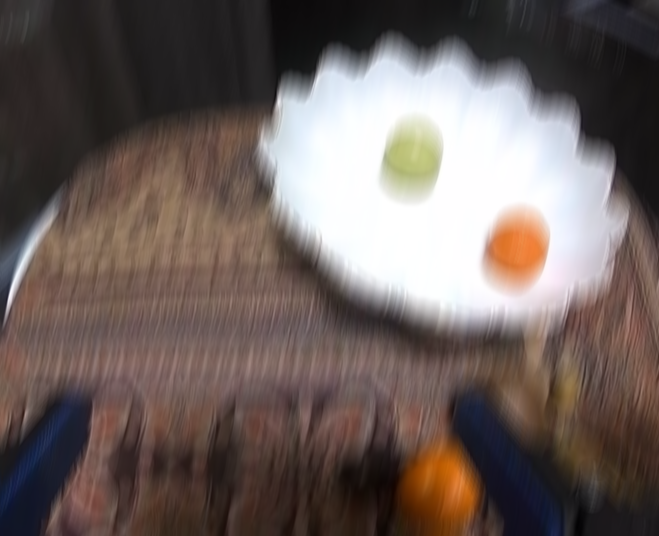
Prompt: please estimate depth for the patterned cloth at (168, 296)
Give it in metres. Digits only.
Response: 0.302

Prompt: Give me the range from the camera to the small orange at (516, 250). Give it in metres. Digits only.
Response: 0.297

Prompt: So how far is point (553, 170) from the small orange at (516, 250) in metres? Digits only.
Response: 0.112

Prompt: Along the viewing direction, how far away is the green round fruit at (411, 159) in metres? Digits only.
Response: 0.341

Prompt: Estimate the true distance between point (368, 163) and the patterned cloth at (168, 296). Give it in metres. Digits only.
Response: 0.199

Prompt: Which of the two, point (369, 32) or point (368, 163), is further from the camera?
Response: point (369, 32)

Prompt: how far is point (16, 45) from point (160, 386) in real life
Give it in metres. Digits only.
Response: 0.327

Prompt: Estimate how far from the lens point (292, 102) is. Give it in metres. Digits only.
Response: 0.340

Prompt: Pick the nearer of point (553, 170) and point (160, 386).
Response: point (160, 386)

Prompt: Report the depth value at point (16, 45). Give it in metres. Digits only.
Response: 0.286

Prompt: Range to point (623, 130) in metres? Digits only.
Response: 0.423

